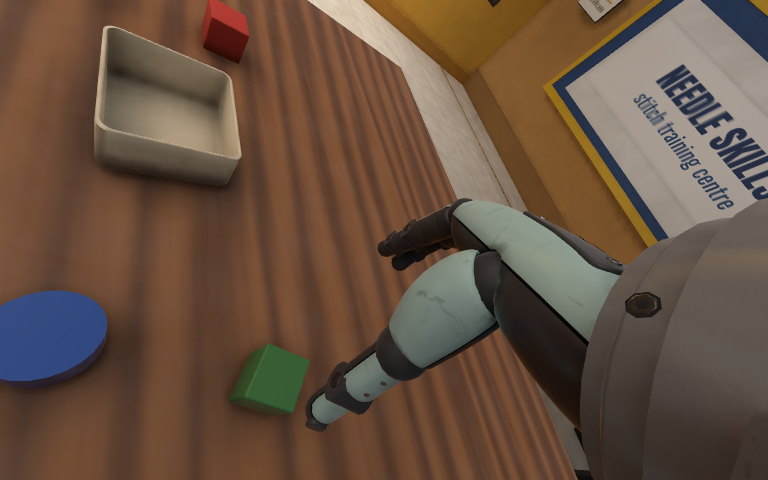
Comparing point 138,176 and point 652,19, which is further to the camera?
point 652,19

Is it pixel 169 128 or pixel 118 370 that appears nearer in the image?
pixel 118 370

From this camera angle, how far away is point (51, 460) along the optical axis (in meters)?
0.157

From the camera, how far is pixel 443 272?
0.261 ft

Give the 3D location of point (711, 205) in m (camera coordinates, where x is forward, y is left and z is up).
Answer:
(2.902, -3.407, 0.359)

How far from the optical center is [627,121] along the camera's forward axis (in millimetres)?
3408

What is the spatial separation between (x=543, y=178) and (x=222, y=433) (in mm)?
4834

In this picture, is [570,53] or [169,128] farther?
[570,53]

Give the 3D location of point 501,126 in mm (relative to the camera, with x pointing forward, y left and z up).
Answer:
(4649, -1959, 1892)

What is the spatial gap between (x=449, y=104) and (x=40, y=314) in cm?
449.0

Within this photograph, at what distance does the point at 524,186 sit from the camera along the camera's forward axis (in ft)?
14.264

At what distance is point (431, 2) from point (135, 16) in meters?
4.666

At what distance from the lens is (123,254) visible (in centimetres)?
21.8

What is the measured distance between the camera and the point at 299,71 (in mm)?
489

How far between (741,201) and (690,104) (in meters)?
1.148

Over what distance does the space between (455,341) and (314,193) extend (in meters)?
0.339

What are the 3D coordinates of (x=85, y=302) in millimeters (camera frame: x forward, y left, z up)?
(168, 180, -38)

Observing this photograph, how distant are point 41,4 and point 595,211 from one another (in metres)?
4.684

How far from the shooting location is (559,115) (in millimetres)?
4081

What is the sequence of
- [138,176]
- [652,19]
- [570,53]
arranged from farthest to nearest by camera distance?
[570,53]
[652,19]
[138,176]

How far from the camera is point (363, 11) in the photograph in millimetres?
3317

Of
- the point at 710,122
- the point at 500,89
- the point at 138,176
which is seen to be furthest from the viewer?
the point at 500,89

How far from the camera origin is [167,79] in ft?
0.961
